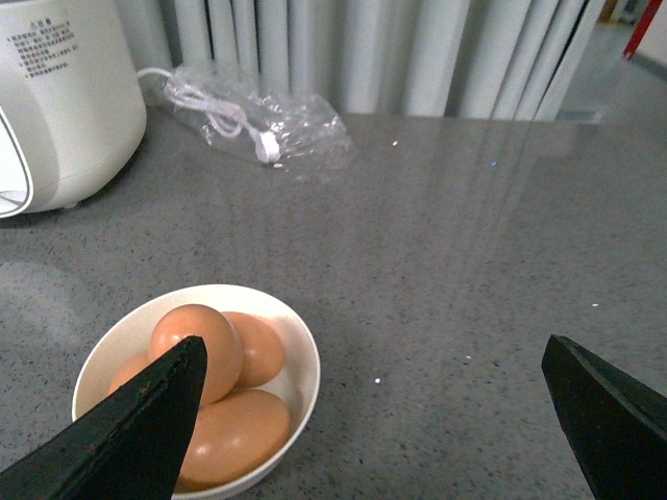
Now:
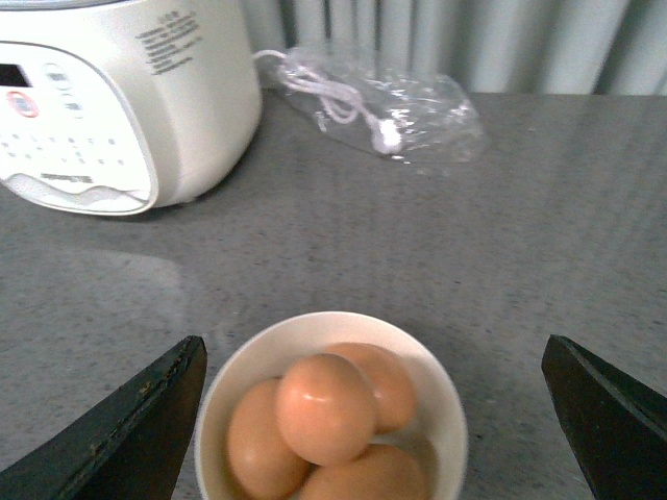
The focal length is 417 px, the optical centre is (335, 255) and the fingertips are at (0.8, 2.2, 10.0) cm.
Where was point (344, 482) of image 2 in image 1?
[214, 418]
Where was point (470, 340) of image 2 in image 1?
[338, 310]
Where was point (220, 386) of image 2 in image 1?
[97, 356]
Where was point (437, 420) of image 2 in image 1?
[302, 370]
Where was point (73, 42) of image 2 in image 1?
out of view
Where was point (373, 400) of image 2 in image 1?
[244, 353]
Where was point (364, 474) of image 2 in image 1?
[231, 409]
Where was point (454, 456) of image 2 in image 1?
[312, 388]
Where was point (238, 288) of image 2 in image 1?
[122, 282]
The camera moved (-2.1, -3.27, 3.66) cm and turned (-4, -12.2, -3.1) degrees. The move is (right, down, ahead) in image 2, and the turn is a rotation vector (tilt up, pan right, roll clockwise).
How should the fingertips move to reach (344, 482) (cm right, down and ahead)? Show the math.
Match in image 1: (214, 418)
Lens distortion: small
With the camera's turn undone = (214, 418) rotated by (4, 12.2, 3.1) degrees = (300, 376)
Disparity in y = 376 - 482 = -106 px
Pixels from centre = 376 - 255 = 121 px
Depth = (focal length * move down - pixels from centre * move ahead) / disparity = (417 * (-3.27) - 121 * 3.66) / (-106) = (-1363.59 - 442.86) / (-106) = -1806.45 / (-106) = 17.0 cm
Right of the camera = (x - centre x) * depth / focal length = (344 - 335) * 17.0 / 417 = 0.4 cm
Down from the camera = (y - centre y) * depth / focal length = (482 - 255) * 17.0 / 417 = 9.3 cm
From the fingertips = (right, down, depth) - fingertips = (0.4, 9.3, 17.0) - (0.8, 2.2, 10.0) = (-0.4, 7.1, 7.0) cm
If I closed now, would that point be between the fingertips? no
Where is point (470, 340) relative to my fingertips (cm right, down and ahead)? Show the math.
Match in image 1: (338, 310)
Lens distortion: small
With the camera's turn undone = (338, 310) rotated by (4, 12.2, 3.1) degrees = (426, 284)
Disparity in y = 284 - 340 = -56 px
Pixels from centre = 284 - 255 = 29 px
Depth = (focal length * move down - pixels from centre * move ahead) / disparity = (417 * (-3.27) - 29 * 3.66) / (-56) = (-1363.59 - 106.14) / (-56) = -1469.73 / (-56) = 26.2 cm
Right of the camera = (x - centre x) * depth / focal length = (470 - 335) * 26.2 / 417 = 8.5 cm
Down from the camera = (y - centre y) * depth / focal length = (340 - 255) * 26.2 / 417 = 5.3 cm
From the fingertips = (right, down, depth) - fingertips = (8.5, 5.3, 26.2) - (0.8, 2.2, 10.0) = (7.7, 3.1, 16.2) cm
If I closed now, would that point be between the fingertips? no
